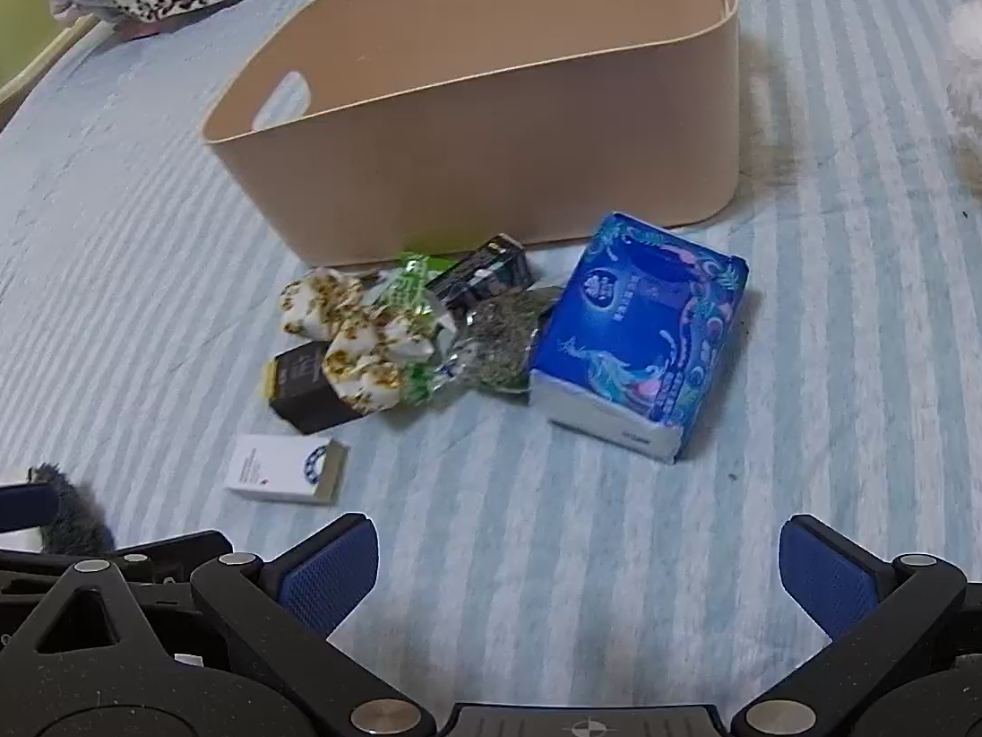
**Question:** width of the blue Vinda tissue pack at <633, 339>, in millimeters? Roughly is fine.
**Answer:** roughly 68 millimetres

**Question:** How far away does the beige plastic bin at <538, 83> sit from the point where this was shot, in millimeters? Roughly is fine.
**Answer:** The depth is 265 millimetres.

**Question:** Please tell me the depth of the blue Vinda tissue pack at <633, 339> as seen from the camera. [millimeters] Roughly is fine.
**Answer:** I'd say 265 millimetres.

